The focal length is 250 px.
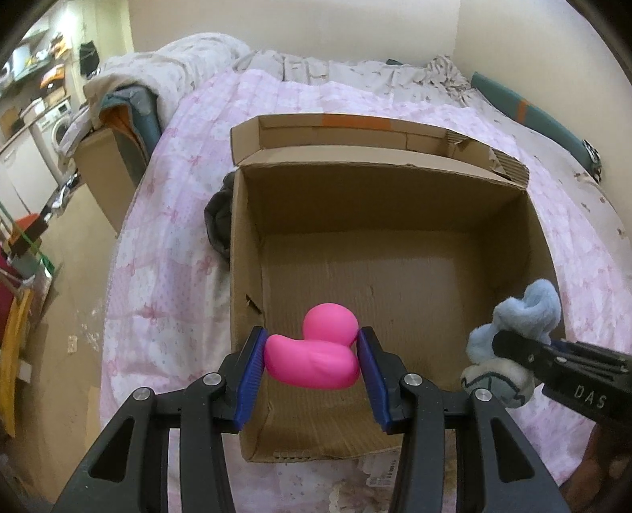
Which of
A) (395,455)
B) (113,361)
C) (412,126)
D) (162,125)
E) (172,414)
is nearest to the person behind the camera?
(172,414)

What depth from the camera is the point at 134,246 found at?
0.889ft

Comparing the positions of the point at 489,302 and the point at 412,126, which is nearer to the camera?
the point at 489,302

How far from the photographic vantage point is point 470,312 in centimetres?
23.4

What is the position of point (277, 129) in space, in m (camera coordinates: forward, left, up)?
(0.299, 0.051, 0.172)

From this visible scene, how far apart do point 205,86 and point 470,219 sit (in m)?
0.639

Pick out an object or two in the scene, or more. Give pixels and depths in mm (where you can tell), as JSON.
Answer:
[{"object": "cardboard box", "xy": [244, 243]}, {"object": "pink duck", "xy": [315, 352], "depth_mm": 101}]

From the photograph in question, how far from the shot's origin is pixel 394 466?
0.453 feet

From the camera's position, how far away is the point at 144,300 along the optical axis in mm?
221

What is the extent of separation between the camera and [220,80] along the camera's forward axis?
523 millimetres

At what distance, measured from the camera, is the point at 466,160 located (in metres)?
0.284

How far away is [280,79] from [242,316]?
84.4cm

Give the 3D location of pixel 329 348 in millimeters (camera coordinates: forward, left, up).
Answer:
(104, -6, -40)

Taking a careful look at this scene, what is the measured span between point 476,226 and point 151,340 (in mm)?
396

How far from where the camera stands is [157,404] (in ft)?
0.197

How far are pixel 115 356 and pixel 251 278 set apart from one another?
0.694 feet

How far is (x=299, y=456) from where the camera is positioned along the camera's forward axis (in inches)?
3.88

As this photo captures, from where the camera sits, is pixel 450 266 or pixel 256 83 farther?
pixel 256 83
